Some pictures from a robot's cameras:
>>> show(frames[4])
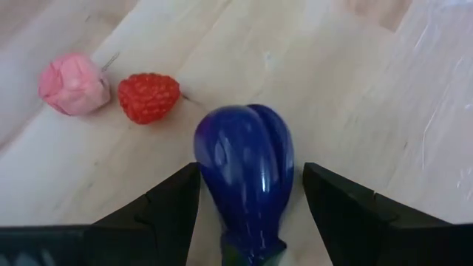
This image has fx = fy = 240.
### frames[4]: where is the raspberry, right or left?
left

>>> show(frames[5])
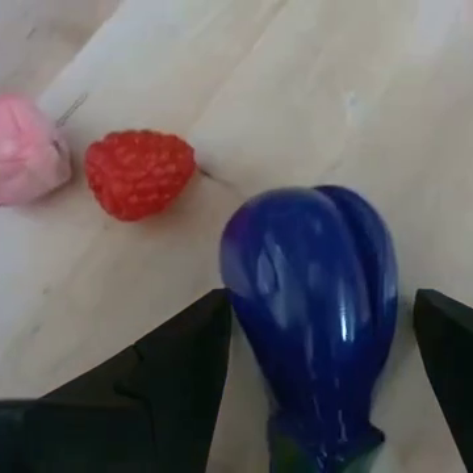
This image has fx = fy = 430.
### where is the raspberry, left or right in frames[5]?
left

